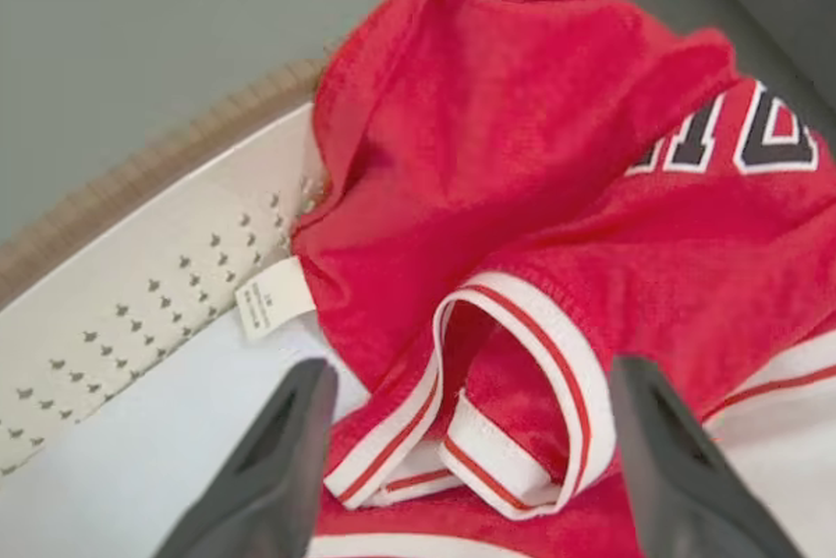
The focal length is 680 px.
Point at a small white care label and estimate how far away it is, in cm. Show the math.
Position in the image: (272, 296)
Edge pixels: (240, 315), (305, 282)
Span in pixels = √((305 - 240)² + (315 - 282)²) = 73 px
Actual span ≈ 2.8 cm
Depth = focal length · actual span / span in pixels = 680 · 2.8 / 73 = 26.1 cm
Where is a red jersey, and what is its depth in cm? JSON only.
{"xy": [542, 140], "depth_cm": 21.3}
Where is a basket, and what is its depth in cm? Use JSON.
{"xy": [24, 349], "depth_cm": 18.8}
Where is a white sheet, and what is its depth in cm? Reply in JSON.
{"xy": [123, 461], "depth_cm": 24.3}
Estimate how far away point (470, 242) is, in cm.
23.5
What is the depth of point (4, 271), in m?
0.169
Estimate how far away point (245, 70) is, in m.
0.360
